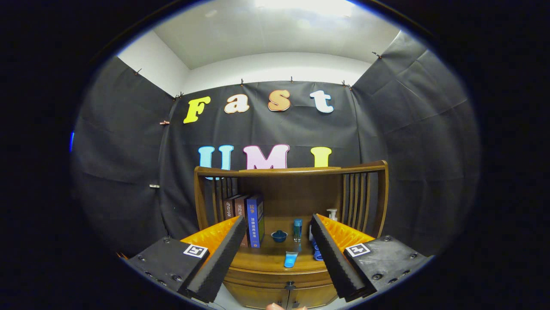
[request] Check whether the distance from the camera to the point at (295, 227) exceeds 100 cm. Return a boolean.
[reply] False
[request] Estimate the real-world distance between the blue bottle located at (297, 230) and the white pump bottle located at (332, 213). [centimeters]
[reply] About 17.4 cm.
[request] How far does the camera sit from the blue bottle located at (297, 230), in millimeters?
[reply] About 551 mm.
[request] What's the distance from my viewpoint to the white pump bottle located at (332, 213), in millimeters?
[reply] About 554 mm.
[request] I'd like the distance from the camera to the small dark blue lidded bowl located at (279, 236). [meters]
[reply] About 0.543 m.
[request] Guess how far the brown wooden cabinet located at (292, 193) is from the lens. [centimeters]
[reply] About 66.9 cm.
